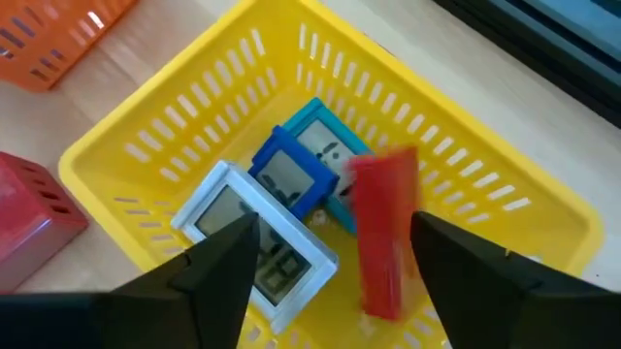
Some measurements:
(1) Q: lateral offset of the red block at x=384, y=190 from the end effector's fingertips. Measure in mm.
Solution: right 17
(2) Quick one: in the hand's frame, is the red block at x=384, y=190 up or down from the tool line, and how far (mm)?
Solution: up 9
(3) How far must the end effector move forward until its tips are level with the red block at x=384, y=190 (mm)? Just the number.
Solution: 11
